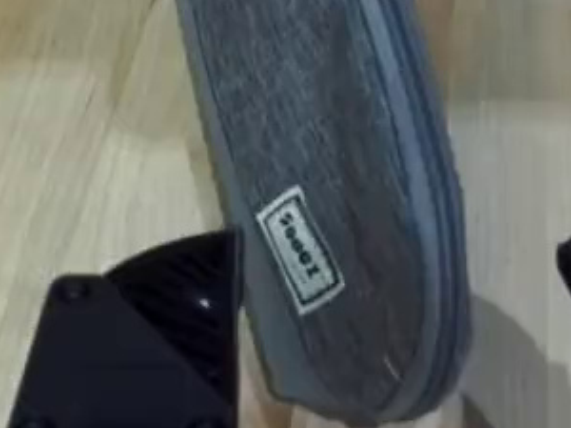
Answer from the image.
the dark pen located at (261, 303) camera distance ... Not visible.
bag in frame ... Yes.
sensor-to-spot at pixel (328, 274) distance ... 21.2 cm.
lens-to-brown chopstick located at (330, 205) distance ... Brown chopstick not found.
